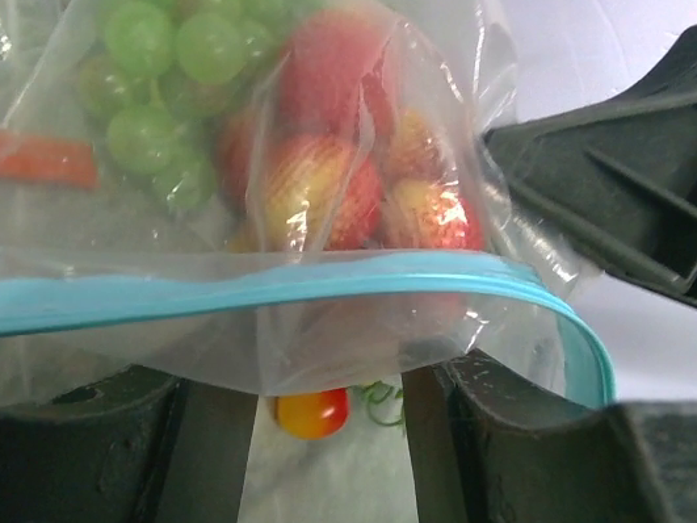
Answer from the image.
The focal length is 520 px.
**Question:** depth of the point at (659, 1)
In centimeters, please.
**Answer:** Somewhere near 43.8 centimeters.

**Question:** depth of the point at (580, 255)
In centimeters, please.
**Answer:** It's about 17.2 centimeters away.

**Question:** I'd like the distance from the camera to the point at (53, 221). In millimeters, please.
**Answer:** About 134 millimeters from the camera.

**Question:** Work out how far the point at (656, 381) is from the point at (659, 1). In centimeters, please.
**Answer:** Estimated: 37.9 centimeters.

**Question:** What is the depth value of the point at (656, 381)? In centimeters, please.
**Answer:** 55.0 centimeters, roughly.

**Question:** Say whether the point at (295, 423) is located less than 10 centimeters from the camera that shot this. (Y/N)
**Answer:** N.

